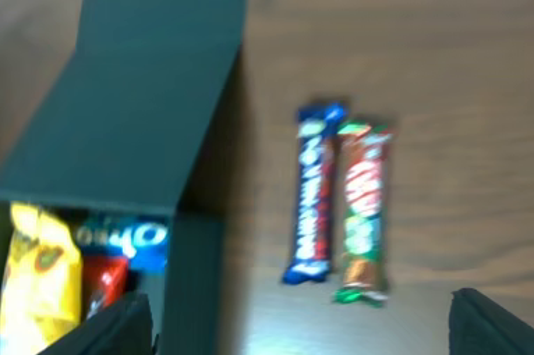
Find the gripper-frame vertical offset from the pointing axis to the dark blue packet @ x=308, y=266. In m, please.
0.153m down
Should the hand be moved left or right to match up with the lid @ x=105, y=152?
left
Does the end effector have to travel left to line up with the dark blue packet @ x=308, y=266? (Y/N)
N
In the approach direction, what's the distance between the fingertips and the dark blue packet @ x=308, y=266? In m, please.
0.217m
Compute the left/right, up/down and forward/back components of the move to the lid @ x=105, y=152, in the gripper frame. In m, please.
0.163m left / 0.084m down / 0.280m forward
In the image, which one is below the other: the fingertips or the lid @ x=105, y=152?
the fingertips
